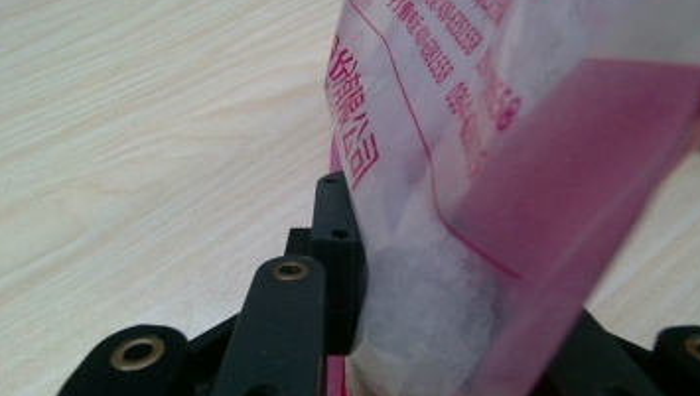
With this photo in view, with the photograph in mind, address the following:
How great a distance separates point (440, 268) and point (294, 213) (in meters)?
0.093

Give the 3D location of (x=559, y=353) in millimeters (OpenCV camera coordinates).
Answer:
(29, 22, 58)

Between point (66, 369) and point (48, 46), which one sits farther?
point (48, 46)

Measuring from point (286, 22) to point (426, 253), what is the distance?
188mm

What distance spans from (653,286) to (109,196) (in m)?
0.190

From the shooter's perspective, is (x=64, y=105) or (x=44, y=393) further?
(x=64, y=105)

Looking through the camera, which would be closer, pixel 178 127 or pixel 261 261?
pixel 261 261

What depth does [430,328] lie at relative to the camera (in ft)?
0.219

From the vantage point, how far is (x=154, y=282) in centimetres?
14.0

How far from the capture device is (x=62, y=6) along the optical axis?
9.58 inches

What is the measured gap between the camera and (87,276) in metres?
0.142

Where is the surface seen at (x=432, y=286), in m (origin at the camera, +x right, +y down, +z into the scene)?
(0.013, 0.014, 0.067)

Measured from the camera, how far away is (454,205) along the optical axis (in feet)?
0.209

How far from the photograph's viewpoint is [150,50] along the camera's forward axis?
21.5cm

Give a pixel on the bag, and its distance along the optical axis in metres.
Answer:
[527, 121], 0.052 metres

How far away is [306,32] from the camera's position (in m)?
0.217

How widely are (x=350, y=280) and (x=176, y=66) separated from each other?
0.551 ft

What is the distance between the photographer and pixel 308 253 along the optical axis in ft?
0.302
